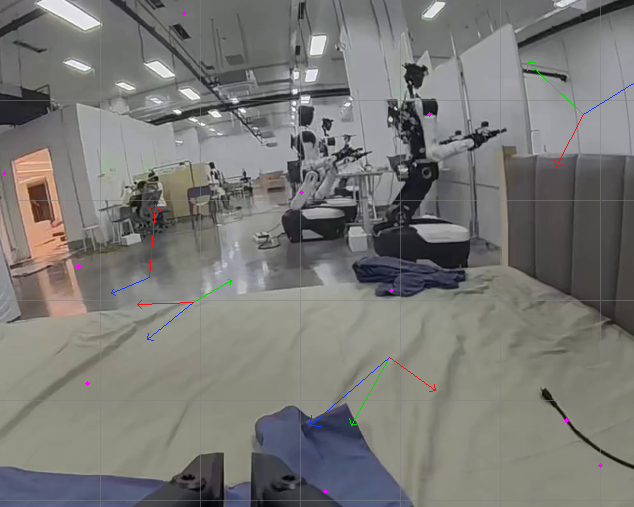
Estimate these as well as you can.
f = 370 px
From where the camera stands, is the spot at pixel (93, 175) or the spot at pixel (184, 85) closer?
It's the spot at pixel (93, 175).
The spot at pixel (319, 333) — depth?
0.76 meters or so.
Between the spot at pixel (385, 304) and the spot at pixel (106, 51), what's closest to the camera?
The spot at pixel (385, 304), by the look of it.
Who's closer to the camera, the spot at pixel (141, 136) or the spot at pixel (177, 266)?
Going with the spot at pixel (177, 266).
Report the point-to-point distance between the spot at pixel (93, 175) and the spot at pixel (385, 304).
Close to 7.45 meters.
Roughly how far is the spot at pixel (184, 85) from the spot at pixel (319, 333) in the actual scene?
Close to 8.29 meters.
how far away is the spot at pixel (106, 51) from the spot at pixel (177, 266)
Straight line: 6.09 meters.
